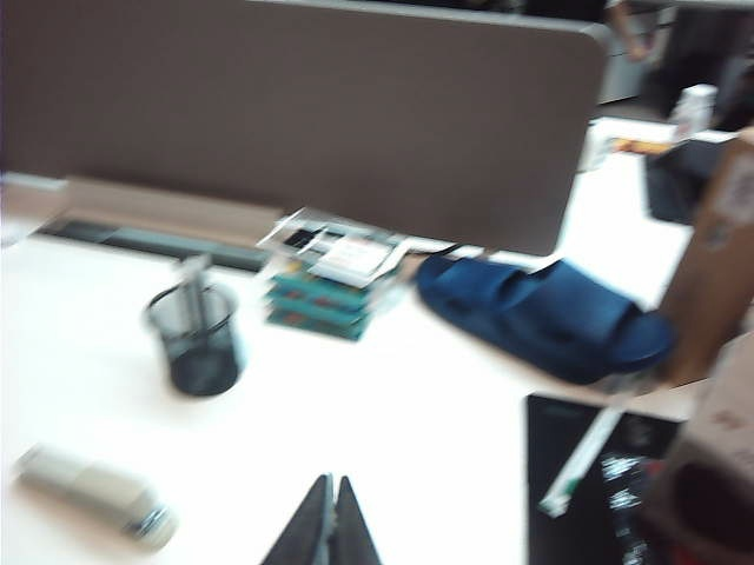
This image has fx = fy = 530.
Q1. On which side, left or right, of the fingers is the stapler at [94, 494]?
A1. left

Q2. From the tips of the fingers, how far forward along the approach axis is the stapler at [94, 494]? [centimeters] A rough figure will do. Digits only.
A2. 22

